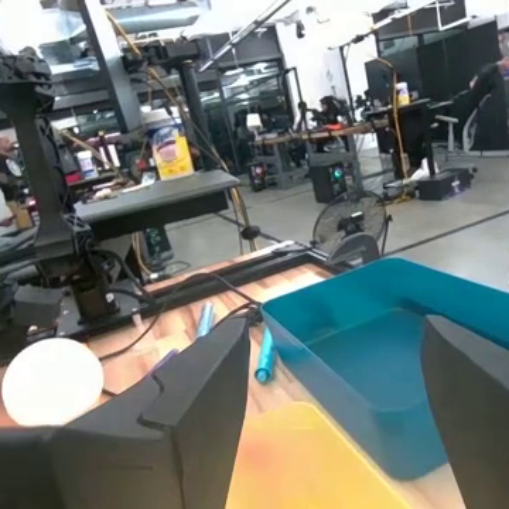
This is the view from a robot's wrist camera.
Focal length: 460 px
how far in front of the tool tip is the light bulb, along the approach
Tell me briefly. About 14.2 cm, forward only.
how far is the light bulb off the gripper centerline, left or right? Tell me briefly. 16.2 cm to the left to line up with the light bulb.
